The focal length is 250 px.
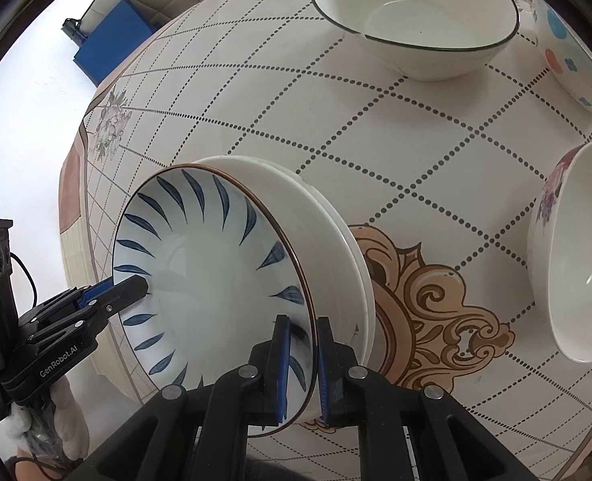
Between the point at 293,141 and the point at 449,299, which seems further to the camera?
the point at 293,141

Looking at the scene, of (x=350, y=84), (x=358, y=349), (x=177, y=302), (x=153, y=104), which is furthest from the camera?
(x=153, y=104)

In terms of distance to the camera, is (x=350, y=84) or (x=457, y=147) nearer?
(x=457, y=147)

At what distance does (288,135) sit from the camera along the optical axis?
0.548 feet

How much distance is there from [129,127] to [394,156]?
336 mm

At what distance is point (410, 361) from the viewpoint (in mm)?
147

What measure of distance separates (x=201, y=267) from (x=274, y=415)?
0.12 metres

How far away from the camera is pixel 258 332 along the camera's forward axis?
14.2cm

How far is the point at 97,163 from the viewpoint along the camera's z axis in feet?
1.07

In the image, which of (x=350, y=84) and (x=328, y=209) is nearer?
(x=328, y=209)

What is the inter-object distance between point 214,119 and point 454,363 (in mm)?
274

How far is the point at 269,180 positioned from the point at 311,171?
0.155ft

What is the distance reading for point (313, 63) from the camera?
15.0 cm

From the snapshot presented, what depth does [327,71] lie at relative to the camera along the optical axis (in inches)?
5.80

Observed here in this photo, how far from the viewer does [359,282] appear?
0.380 feet

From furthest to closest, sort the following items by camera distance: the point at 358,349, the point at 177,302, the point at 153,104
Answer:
1. the point at 153,104
2. the point at 177,302
3. the point at 358,349

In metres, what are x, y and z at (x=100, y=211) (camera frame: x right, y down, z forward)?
(-0.337, -0.058, 0.329)

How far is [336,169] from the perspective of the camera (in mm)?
156

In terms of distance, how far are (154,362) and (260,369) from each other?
147 mm

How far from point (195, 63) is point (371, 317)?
0.932 feet

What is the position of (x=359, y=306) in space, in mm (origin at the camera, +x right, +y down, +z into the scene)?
(32, 33, 117)

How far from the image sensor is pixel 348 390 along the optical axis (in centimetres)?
6.6

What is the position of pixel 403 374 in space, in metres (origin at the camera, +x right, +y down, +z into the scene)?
(0.079, 0.097, 0.150)
